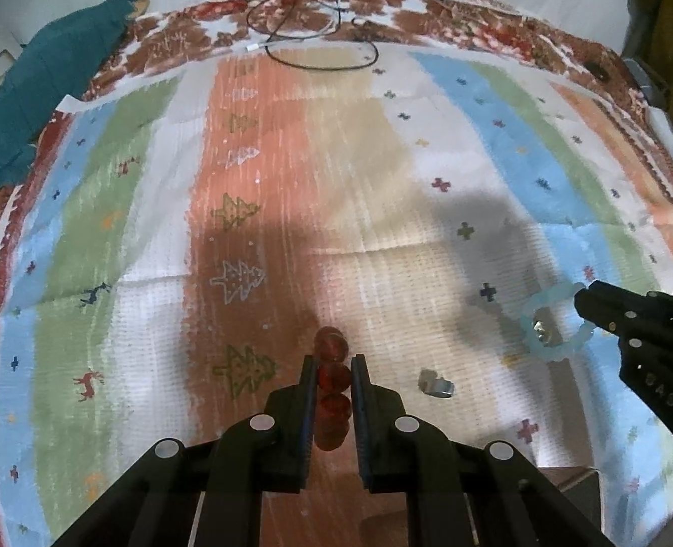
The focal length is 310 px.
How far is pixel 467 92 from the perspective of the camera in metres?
0.37

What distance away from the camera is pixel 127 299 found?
205mm

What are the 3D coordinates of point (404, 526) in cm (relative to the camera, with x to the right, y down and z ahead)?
(4.4, 15.9, 14.3)

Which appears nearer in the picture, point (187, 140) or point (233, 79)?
point (187, 140)

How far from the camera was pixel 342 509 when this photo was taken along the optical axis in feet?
0.49

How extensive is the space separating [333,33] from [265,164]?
0.40 meters

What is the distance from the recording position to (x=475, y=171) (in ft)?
0.94

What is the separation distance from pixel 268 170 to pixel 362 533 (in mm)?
301

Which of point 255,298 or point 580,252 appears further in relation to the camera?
point 580,252

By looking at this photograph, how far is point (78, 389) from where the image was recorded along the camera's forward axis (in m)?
0.17

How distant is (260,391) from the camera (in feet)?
0.59

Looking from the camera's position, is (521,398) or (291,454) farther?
(521,398)

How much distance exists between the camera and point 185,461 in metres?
0.06

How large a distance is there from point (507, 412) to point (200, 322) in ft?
0.76

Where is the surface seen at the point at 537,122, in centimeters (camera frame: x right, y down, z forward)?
(31.0, -23.9, 36.1)

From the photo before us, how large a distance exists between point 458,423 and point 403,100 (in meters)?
0.36

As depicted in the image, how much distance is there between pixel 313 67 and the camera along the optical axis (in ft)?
1.23

